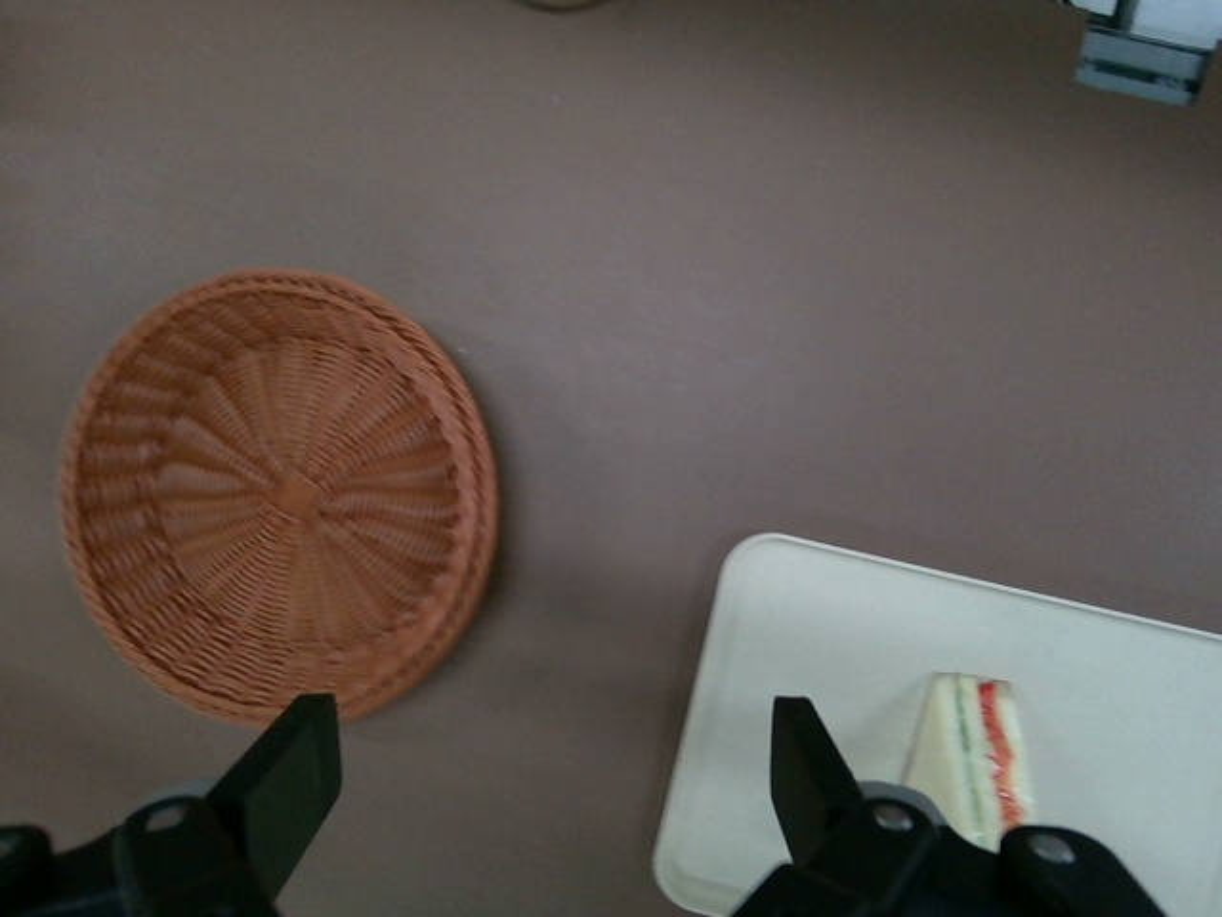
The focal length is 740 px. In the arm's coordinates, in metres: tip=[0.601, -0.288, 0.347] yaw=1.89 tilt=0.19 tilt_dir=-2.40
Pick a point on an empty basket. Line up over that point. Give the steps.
Empty basket: pixel (285, 488)
Spot straight below the gripper: (635, 548)
Error right in the image ≈ -0.243 m
Error up in the image ≈ 0.043 m
Image right, in the arm's axes = (cos(yaw), sin(yaw)) = (cos(1.89), sin(1.89)) = (-0.314, 0.949)
Image up, in the arm's axes = (-sin(yaw), cos(yaw)) = (-0.949, -0.314)
Move = error right × image right + error up × image up = -0.243 × (-0.314, 0.949) + 0.043 × (-0.949, -0.314) = (0.035, -0.244) m
New position = tip + move = (0.601, -0.288) + (0.035, -0.244) = (0.636, -0.532) m
Length of the move = √(0.035² + (-0.244)²) = 0.246 m
Lined up already (within 0.02 m)? 0.246 ≥ 0.02, so no
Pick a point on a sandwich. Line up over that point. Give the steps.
Sandwich: pixel (984, 755)
Spot straight below the gripper: (635, 548)
Error right in the image ≈ 0.219 m
Error up in the image ≈ -0.126 m
Image right, in the arm's axes = (cos(yaw), sin(yaw)) = (cos(1.89), sin(1.89)) = (-0.314, 0.949)
Image up, in the arm's axes = (-sin(yaw), cos(yaw)) = (-0.949, -0.314)
Move = error right × image right + error up × image up = 0.219 × (-0.314, 0.949) + (-0.126) × (-0.949, -0.314) = (0.051, 0.247) m
New position = tip + move = (0.601, -0.288) + (0.051, 0.247) = (0.652, -0.041) m
Length of the move = √(0.051² + 0.247²) = 0.252 m
Lined up already (within 0.02 m)? 0.252 ≥ 0.02, so no
